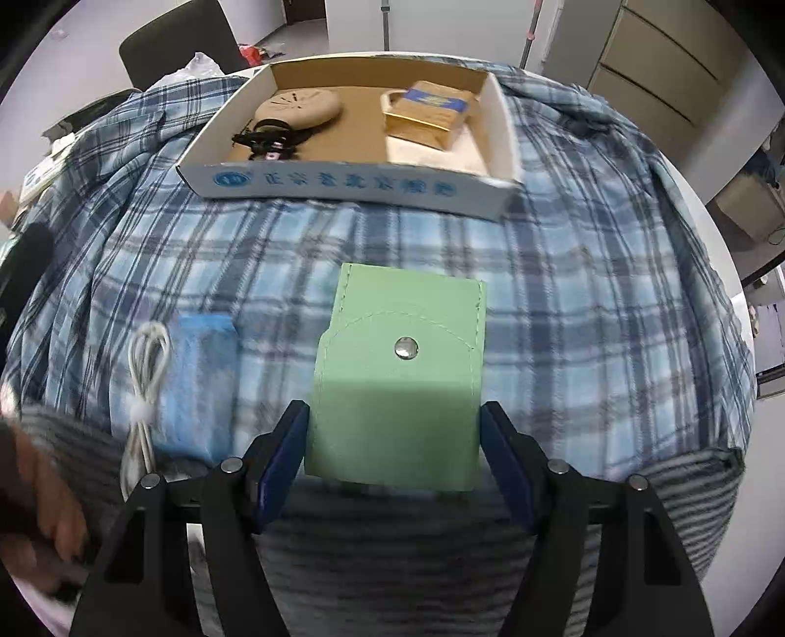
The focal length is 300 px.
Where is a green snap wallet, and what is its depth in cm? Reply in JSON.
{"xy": [399, 356], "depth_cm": 12.2}
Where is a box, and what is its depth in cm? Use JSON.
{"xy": [342, 164], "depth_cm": 15.7}
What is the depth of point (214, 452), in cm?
12.4
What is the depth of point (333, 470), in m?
0.106
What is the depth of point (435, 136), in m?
0.189
